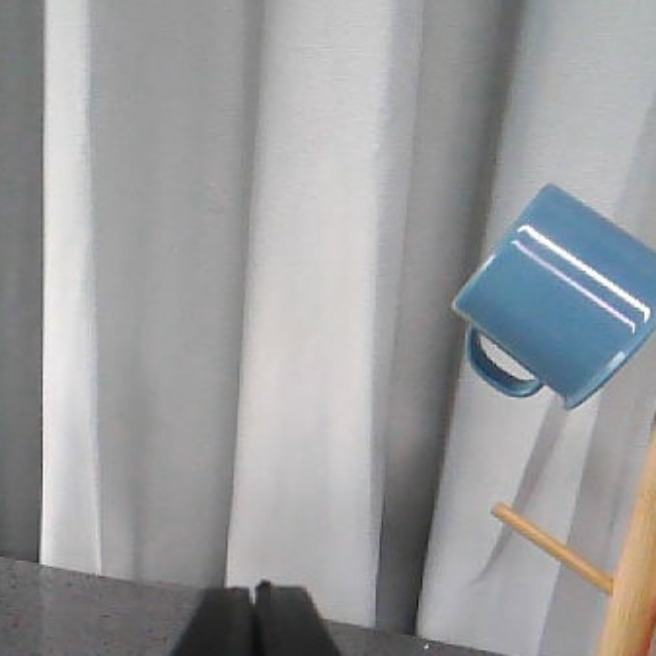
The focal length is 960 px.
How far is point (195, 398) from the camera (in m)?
0.64
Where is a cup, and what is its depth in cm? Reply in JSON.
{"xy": [569, 292], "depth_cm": 37.2}
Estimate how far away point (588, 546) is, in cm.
58.9
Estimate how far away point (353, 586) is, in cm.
63.3
